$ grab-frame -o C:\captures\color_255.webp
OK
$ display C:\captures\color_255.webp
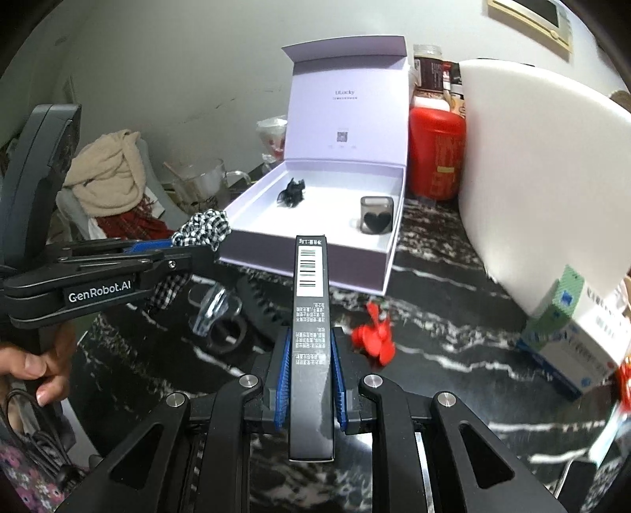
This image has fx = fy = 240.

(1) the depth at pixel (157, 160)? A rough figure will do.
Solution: Approximately 91 centimetres
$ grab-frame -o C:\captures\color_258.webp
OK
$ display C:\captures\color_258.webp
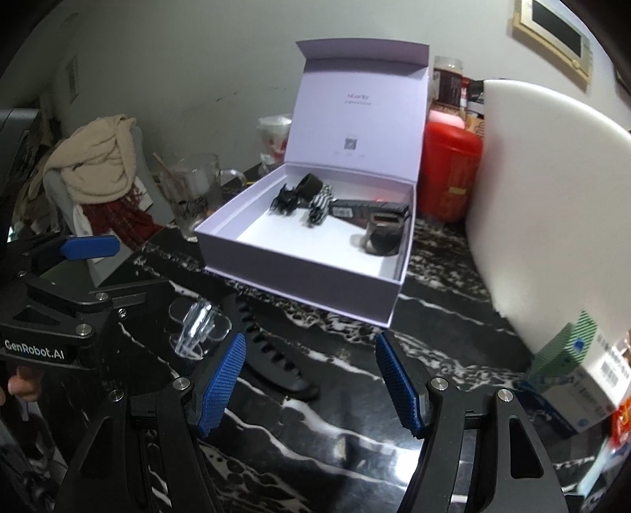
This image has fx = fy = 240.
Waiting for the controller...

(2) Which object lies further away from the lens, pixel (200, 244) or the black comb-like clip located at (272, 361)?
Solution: Pixel (200, 244)
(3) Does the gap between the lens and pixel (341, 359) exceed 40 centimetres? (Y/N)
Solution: N
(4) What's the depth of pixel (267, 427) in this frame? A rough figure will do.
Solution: Approximately 16 centimetres
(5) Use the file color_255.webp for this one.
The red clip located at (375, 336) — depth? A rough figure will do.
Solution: Approximately 19 centimetres
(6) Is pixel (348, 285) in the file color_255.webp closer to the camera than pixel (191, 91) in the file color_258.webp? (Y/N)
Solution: Y
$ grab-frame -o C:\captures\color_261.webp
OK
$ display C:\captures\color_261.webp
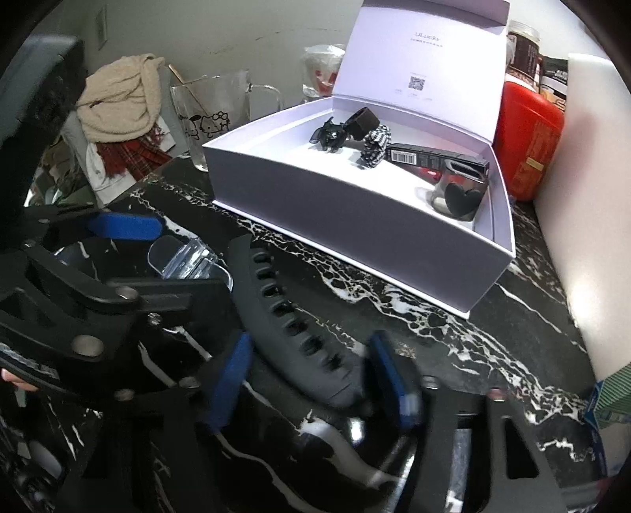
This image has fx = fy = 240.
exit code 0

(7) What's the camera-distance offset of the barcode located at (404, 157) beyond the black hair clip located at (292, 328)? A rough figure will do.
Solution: Approximately 11 centimetres
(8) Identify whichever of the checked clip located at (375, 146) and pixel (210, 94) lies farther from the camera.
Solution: The checked clip located at (375, 146)
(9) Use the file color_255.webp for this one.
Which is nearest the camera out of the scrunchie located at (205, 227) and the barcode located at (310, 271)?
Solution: The barcode
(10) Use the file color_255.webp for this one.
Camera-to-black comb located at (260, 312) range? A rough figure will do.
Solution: Approximately 23 centimetres
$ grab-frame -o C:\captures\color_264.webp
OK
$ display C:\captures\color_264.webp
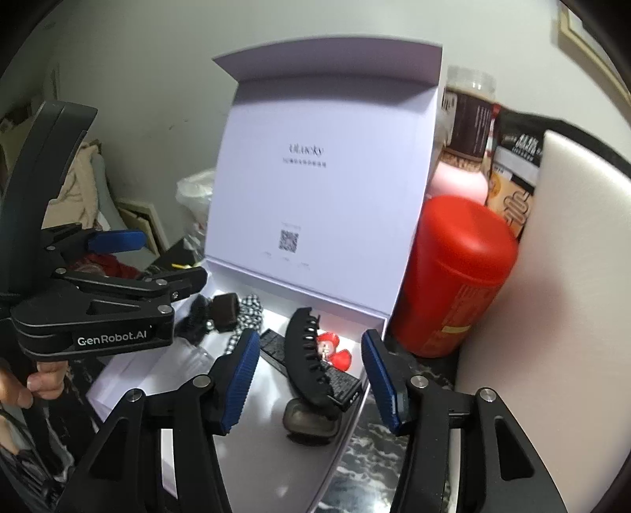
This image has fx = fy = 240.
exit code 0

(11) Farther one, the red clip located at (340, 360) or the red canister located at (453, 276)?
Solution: The red clip
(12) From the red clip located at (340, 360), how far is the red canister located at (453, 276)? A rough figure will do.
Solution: Approximately 13 centimetres
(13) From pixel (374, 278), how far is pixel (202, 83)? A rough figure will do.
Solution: Approximately 53 centimetres
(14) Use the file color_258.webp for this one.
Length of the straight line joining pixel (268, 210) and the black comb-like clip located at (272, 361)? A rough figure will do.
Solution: Approximately 26 centimetres
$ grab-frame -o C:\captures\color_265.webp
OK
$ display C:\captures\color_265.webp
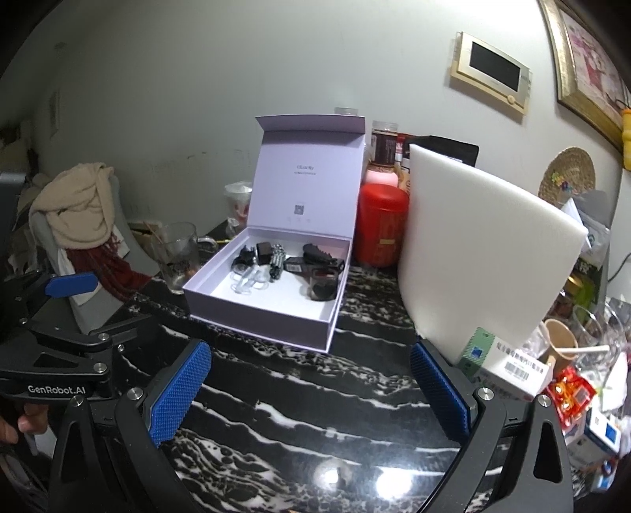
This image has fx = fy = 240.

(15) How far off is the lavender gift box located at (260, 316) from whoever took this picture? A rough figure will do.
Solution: Approximately 31 centimetres
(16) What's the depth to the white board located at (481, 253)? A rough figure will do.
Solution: Approximately 22 centimetres
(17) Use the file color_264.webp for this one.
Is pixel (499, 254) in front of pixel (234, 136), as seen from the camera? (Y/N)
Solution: Y
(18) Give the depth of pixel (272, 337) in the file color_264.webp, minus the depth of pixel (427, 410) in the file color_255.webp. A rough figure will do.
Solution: 18 centimetres
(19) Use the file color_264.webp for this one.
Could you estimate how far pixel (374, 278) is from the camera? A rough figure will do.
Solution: Approximately 21 centimetres
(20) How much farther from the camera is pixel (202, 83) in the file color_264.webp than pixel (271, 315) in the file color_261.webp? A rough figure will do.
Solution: 25 centimetres
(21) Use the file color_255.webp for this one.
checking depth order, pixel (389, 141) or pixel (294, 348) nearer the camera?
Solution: Pixel (294, 348)
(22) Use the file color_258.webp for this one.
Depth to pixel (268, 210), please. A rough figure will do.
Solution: Approximately 38 centimetres
